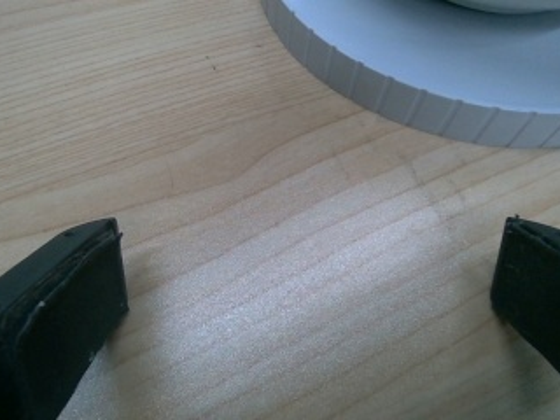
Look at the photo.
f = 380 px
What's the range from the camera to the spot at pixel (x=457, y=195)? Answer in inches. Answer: 5.5 inches
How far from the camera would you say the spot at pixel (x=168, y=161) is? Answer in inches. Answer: 5.6 inches
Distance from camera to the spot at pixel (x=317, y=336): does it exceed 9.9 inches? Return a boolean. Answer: false
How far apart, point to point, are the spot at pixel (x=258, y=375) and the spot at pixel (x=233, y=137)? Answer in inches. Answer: 3.4 inches
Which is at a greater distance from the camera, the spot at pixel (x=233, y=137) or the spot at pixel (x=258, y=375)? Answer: the spot at pixel (x=233, y=137)
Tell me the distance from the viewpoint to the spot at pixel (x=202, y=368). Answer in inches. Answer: 4.4 inches
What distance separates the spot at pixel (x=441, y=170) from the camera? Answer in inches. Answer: 5.7 inches
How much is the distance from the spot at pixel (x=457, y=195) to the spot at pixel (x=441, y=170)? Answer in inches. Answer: 0.4 inches
